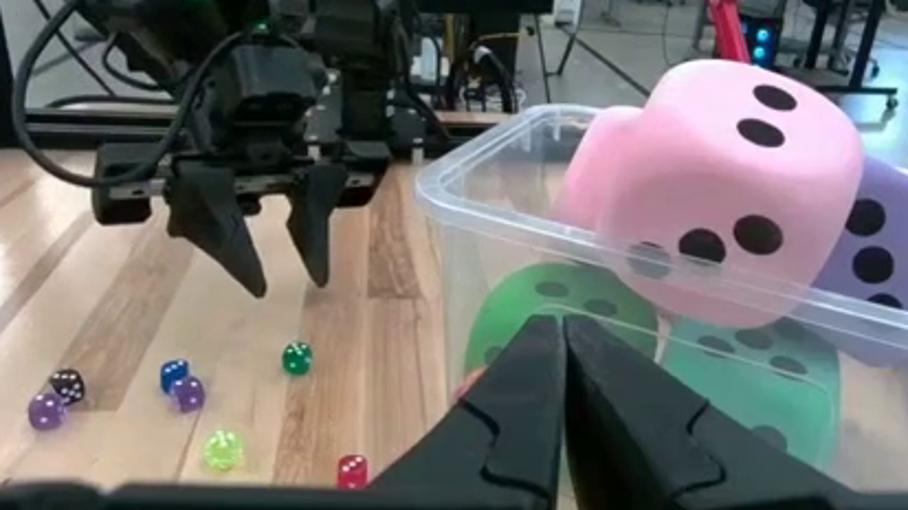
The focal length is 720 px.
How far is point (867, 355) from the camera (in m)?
0.26
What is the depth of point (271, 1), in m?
0.46
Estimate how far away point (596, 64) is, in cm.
419.6
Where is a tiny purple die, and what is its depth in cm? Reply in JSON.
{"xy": [187, 392], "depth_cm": 38.6}
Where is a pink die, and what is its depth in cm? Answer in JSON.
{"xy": [715, 174], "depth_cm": 24.7}
